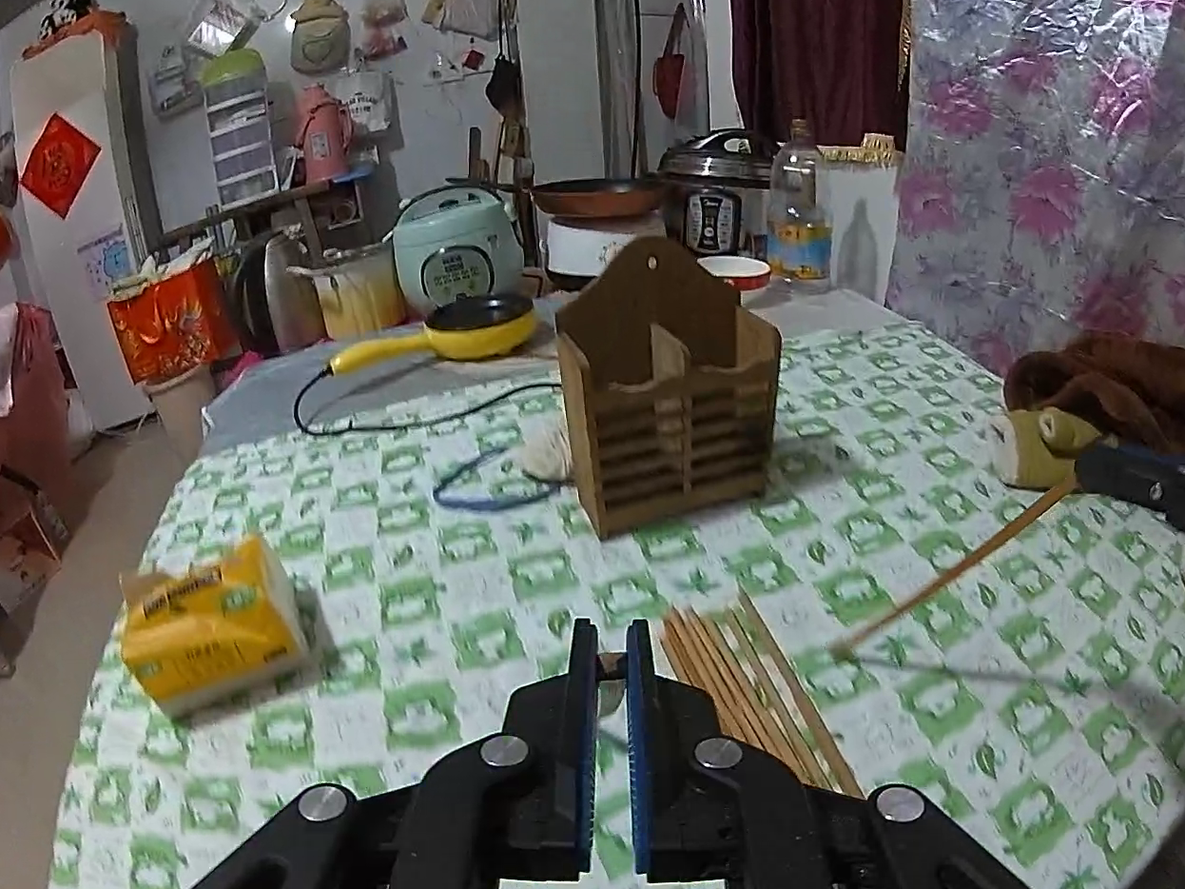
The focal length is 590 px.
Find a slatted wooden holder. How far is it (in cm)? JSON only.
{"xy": [668, 405], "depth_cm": 38.7}
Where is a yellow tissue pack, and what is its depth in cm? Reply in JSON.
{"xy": [214, 627], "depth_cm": 28.8}
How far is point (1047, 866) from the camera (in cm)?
18.8
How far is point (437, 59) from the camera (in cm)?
181.4
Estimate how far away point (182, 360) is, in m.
1.505
